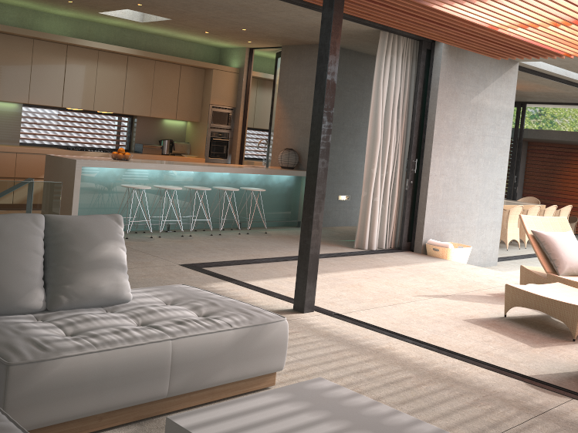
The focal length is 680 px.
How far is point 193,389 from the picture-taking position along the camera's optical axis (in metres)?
3.39

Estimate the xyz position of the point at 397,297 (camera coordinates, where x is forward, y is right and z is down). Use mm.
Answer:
(6600, 1028, 762)

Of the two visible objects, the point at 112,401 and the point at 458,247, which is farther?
the point at 458,247

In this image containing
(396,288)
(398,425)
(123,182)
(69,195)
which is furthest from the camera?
(123,182)

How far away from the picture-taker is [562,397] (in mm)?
4205

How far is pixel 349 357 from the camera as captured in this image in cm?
453

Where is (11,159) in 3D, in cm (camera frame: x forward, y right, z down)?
(947, -390, -80)

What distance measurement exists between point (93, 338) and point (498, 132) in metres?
8.73

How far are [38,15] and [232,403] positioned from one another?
346 inches

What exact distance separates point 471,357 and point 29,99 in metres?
7.53

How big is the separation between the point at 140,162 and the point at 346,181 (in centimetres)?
408

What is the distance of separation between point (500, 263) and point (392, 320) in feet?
20.4

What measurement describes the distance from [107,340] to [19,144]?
807cm

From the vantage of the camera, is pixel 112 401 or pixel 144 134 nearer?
pixel 112 401

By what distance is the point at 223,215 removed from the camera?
9.92m

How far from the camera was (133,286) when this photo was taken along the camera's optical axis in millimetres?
5872

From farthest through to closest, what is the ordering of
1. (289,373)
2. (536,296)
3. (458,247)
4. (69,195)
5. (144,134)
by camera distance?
(144,134) > (458,247) > (69,195) > (536,296) > (289,373)

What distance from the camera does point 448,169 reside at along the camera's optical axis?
9.70m

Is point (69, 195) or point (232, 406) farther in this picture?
point (69, 195)

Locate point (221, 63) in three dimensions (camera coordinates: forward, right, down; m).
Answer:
(12.48, -1.25, -2.85)

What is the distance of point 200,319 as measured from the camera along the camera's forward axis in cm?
359

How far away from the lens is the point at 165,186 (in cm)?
886

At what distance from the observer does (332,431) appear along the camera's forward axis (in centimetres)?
277
